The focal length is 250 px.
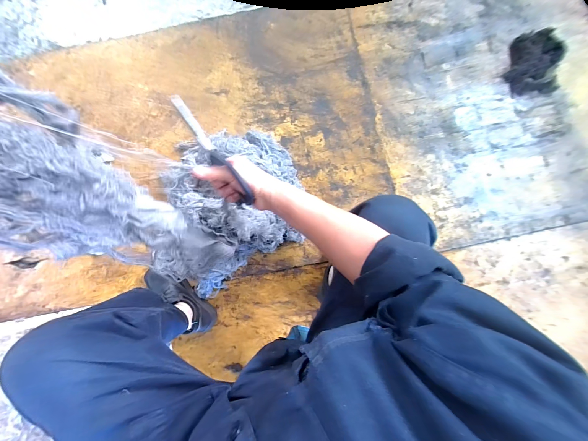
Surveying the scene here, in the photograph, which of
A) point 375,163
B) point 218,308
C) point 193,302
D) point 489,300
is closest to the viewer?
point 489,300

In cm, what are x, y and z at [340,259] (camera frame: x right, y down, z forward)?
(6.2, 5.2, 33.9)

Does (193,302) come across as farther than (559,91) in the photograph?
No

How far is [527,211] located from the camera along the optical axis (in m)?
0.898

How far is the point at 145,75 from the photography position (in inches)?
38.12

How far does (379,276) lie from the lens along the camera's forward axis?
279 millimetres

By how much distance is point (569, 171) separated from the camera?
1.027 m

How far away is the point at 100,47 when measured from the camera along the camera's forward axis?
3.217 feet

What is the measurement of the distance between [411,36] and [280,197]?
1.096m

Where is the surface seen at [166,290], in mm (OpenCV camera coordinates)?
(-382, 210, 761)

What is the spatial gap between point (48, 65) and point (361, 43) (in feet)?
4.009

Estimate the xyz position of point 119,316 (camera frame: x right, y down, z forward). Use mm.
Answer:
(-313, 173, 456)

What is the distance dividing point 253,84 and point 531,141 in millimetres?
1084

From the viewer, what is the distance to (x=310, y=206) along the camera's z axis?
0.362m

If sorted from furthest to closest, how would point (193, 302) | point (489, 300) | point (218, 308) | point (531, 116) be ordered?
1. point (531, 116)
2. point (218, 308)
3. point (193, 302)
4. point (489, 300)

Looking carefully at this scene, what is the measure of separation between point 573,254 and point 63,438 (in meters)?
1.339

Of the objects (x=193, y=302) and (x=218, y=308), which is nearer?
(x=193, y=302)

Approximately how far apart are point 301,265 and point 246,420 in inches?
22.84

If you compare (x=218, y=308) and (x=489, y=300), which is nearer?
(x=489, y=300)

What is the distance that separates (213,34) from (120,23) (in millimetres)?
381

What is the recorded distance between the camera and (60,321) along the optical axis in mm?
399

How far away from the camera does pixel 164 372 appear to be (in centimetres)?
41.0

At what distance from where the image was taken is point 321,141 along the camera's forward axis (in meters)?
0.930
